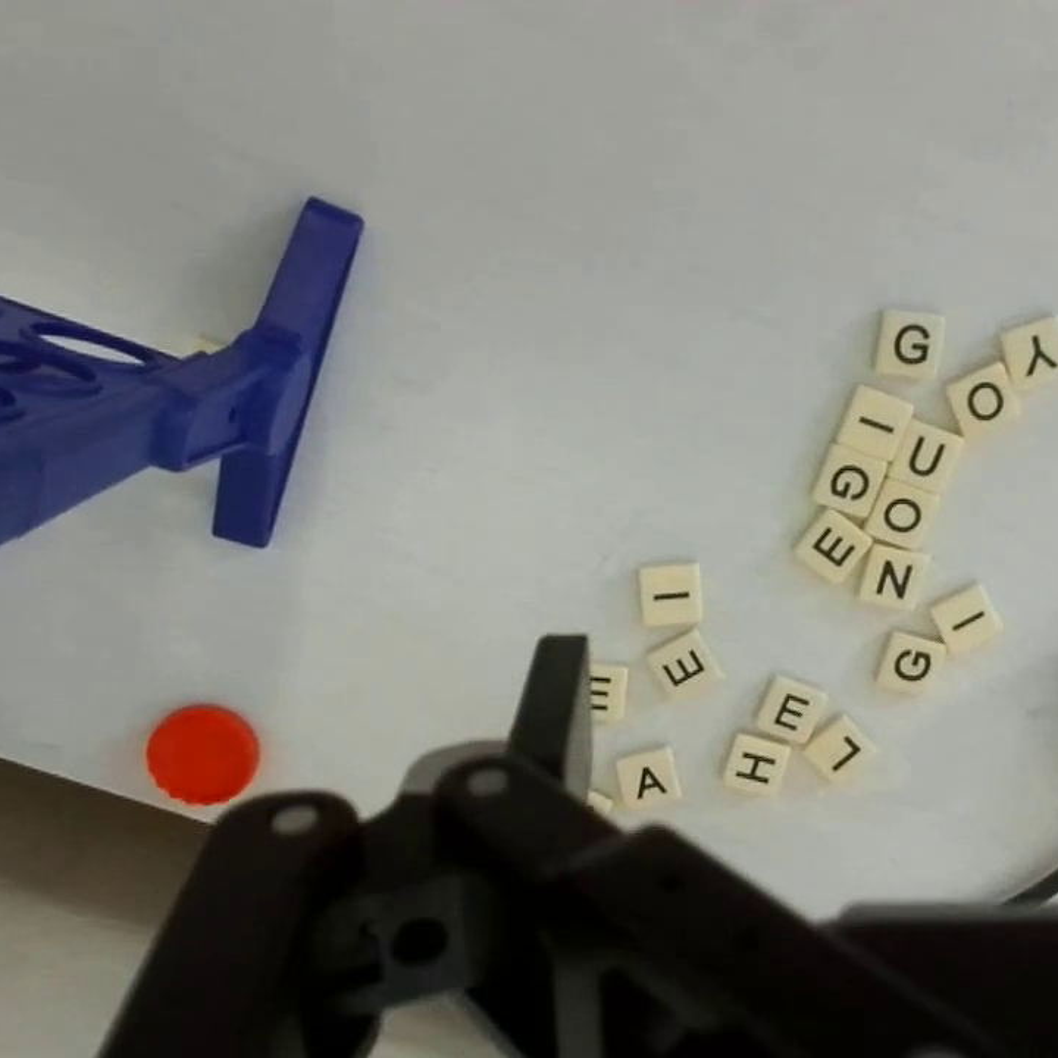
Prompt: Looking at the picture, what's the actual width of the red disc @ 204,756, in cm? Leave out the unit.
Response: 3.5

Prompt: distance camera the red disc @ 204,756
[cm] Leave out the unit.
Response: 33.5

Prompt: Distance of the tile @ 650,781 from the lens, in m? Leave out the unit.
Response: 0.350

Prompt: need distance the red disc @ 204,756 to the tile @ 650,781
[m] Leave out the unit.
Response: 0.139

